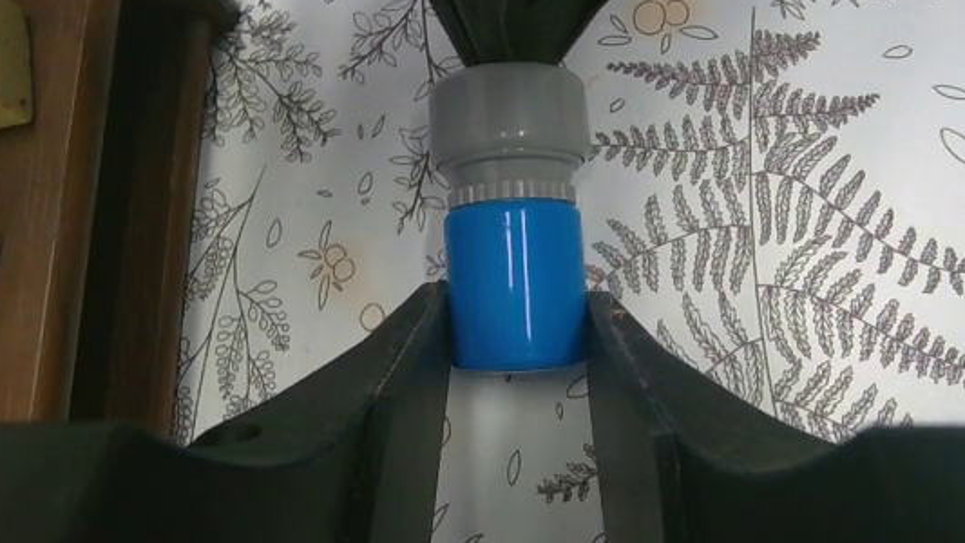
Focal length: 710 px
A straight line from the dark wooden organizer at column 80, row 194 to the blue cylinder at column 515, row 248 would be 0.077 meters long.
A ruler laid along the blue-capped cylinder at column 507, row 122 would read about 0.057 meters.
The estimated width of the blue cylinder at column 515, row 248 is 0.026 meters.
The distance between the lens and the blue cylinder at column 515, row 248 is 0.131 meters.
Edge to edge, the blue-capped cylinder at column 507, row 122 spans 0.026 meters.
